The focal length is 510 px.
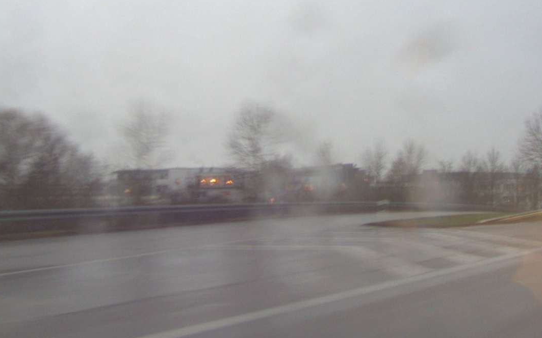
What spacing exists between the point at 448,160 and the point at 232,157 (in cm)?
5759

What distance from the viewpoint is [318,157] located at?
41.5 meters

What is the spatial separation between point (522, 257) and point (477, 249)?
1.74m

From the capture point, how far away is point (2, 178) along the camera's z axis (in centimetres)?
3585

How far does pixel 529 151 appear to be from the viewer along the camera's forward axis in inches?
1623

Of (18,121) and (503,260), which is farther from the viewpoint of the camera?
(18,121)

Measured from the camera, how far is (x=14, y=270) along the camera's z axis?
335 inches

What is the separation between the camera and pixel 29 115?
4034cm

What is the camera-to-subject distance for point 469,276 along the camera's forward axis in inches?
359

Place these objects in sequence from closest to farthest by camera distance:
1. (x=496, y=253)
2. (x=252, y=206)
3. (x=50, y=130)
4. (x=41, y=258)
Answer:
1. (x=41, y=258)
2. (x=496, y=253)
3. (x=252, y=206)
4. (x=50, y=130)

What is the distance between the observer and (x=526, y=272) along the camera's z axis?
981 centimetres

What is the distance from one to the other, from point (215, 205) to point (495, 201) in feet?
212

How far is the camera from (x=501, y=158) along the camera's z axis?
8193cm

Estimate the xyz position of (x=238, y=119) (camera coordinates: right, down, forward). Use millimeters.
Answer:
(-2148, -2995, 31992)

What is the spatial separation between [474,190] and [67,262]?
2787 inches

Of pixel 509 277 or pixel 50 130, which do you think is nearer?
pixel 509 277

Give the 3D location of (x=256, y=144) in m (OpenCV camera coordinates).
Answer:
(-0.98, -1.42, 31.48)

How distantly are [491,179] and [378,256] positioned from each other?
251 feet

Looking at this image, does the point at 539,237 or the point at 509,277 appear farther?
the point at 539,237

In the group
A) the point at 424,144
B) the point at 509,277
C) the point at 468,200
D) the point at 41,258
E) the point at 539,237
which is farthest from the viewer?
the point at 468,200

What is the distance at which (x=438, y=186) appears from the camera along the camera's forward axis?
221 ft

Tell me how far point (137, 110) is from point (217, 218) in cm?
623

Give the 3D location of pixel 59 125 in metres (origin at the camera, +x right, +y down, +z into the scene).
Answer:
(-17.22, -3.47, 39.50)
